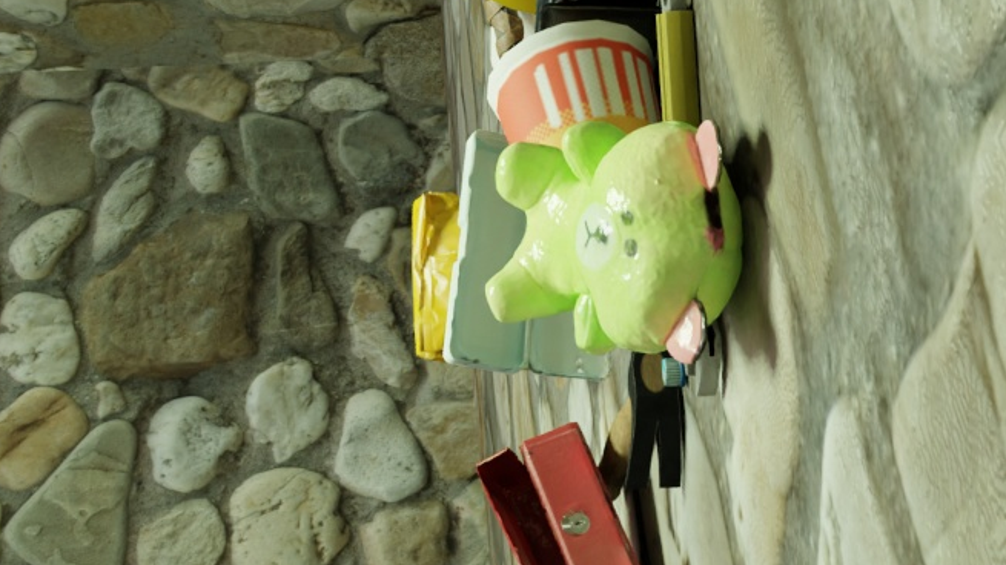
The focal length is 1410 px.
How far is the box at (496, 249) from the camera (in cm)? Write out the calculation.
Edges: (497, 133), (497, 372)
Real size ~ 19.4 cm
Size in the image = 372 - 133 = 239 px
Distance = focal length * real size / size in the image = 1410 * 19.4 / 239 = 114.5 cm
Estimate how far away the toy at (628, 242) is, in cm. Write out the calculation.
Edges: (489, 278), (739, 277)
Real size ~ 15.0 cm
Size in the image = sqrt((739 - 489)**2 + (278 - 277)**2) = 250 px
Distance = focal length * real size / size in the image = 1410 * 15.0 / 250 = 84.6 cm
